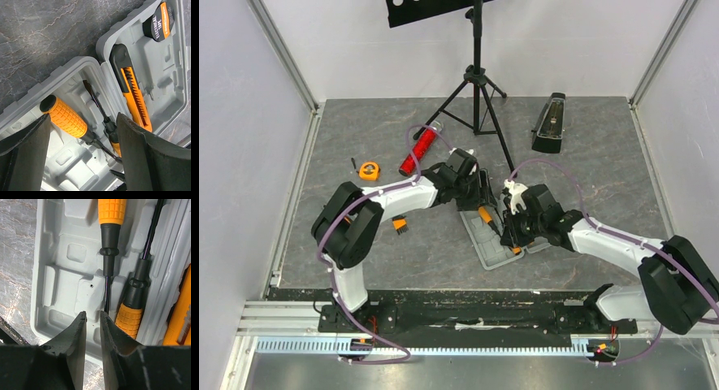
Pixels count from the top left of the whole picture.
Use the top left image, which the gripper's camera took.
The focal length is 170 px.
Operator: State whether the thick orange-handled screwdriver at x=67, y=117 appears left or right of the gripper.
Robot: left
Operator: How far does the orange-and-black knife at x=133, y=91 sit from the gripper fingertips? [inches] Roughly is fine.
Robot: 4
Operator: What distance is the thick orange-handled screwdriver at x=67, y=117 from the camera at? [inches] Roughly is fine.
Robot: 6
